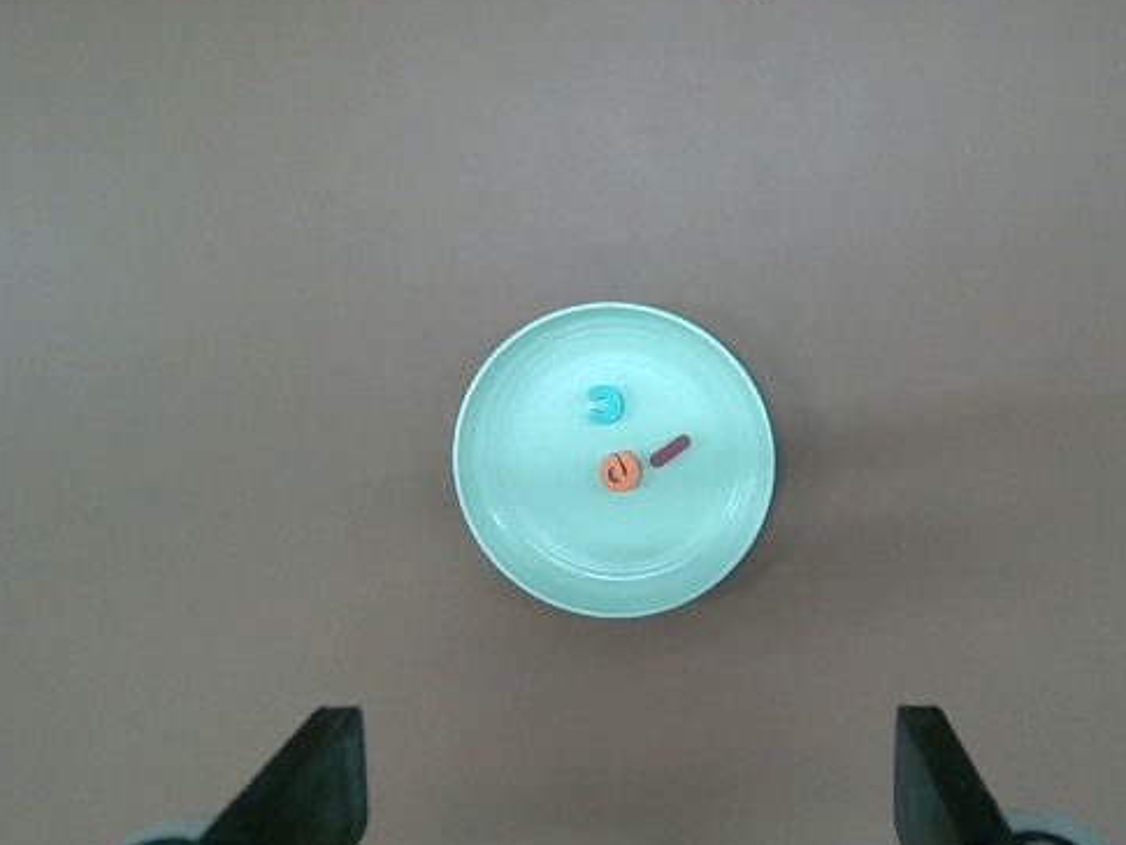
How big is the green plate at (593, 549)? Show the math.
Actual size ≈ 19.8 cm
Edges: (500, 346), (727, 572)
Apparent size = √((727 − 500)² + (572 − 346)²) = 320 px
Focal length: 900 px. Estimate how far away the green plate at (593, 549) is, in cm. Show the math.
Depth = focal length × actual size / apparent size = 900 × 19.8 / 320 = 55.7 cm
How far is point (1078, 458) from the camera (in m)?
0.570
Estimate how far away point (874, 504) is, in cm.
57.7
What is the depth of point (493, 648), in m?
0.595
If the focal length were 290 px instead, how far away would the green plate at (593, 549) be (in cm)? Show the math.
Depth = focal length × actual size / apparent size = 290 × 19.8 / 320 = 17.9 cm
